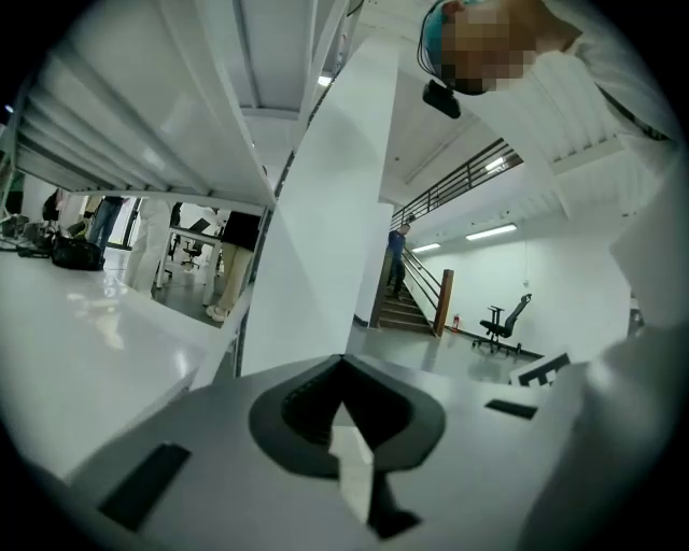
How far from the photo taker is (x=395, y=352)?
1.59 meters

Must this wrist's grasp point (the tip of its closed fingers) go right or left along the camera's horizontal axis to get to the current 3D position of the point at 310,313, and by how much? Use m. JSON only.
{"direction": "left", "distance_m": 0.073}

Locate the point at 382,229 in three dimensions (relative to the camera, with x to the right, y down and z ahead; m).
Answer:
(0.621, -0.731, 2.496)

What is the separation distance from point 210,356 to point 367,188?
18.79 inches

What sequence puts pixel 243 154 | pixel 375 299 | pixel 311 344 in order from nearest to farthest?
pixel 243 154, pixel 311 344, pixel 375 299

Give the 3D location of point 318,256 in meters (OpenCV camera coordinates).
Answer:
(-0.050, -0.037, 0.315)

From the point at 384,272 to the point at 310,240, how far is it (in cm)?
225.2

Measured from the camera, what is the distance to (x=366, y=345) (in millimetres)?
1641

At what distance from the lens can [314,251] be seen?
314 millimetres

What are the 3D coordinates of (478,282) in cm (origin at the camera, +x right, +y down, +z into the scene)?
(322.8, 16.8, 323.8)

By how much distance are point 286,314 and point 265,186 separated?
0.28 meters

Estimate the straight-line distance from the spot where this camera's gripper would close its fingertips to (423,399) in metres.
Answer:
0.06

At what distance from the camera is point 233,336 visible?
0.955ft

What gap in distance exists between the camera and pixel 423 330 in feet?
9.13

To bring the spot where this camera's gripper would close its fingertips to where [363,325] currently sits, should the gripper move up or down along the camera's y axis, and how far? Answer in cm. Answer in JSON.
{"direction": "down", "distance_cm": 71.3}

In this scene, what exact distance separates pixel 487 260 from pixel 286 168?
4464 mm

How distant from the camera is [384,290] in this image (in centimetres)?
244.9

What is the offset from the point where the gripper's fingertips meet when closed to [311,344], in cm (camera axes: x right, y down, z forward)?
(-7.3, 8.7, 20.0)

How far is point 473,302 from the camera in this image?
3.27 metres

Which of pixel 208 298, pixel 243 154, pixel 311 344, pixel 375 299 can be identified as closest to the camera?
pixel 243 154

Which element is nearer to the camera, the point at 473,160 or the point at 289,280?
the point at 289,280

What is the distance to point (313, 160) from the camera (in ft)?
1.04

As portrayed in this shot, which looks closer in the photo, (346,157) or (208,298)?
(346,157)

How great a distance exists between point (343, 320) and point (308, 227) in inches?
7.90

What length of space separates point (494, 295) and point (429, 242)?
240.5cm

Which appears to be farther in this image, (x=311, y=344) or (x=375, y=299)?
(x=375, y=299)

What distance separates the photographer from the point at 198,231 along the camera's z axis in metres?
1.37
